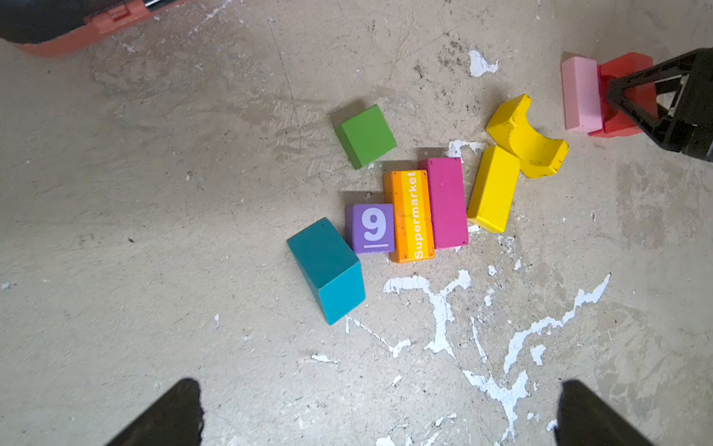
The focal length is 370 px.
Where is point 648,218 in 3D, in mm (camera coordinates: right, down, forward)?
(296, -4, 357)

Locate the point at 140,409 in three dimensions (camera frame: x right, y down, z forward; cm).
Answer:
(-11.2, 9.0, 20.9)

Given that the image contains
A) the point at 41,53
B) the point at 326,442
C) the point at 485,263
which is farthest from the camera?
the point at 485,263

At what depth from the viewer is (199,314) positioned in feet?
0.720

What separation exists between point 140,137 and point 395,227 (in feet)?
0.516

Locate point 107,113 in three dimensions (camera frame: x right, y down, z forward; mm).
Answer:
(-133, -56, 205)

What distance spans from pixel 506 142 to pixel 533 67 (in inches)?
3.24

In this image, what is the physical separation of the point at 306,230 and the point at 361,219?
1.38 inches

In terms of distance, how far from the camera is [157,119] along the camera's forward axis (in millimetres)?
213

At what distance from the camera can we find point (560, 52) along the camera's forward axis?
32.3 centimetres

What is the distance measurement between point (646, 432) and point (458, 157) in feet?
1.022

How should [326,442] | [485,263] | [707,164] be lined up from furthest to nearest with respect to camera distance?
[707,164], [485,263], [326,442]

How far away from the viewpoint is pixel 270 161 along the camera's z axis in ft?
0.767

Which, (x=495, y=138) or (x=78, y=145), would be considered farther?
(x=495, y=138)

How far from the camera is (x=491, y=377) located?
286mm

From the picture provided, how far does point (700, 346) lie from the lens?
37.8 cm

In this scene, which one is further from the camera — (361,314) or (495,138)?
(495,138)

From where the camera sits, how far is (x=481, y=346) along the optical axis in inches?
11.17

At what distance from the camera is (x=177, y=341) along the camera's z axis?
0.707ft

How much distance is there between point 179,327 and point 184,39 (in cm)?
15.5

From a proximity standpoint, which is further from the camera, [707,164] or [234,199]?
[707,164]

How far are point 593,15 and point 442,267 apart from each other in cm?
28.9

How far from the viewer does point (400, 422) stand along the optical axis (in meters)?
0.259
